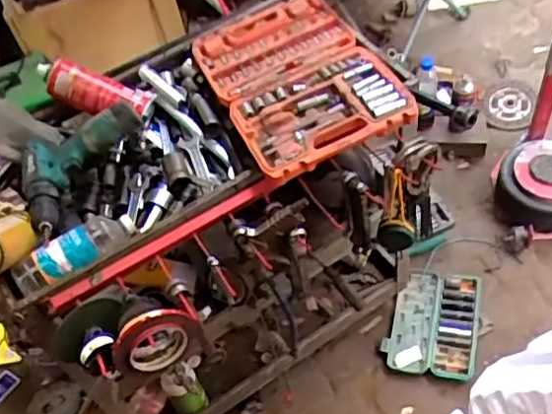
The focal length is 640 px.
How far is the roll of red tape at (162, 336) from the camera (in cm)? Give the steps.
Endpoints: (113, 357), (201, 327)
Physical span ~ 12.7 cm
Apparent span = sqrt((201 - 113)**2 + (357 - 327)**2) = 93 px
Distance = focal length * physical span / apparent span = 640 * 12.7 / 93 = 87.4 cm
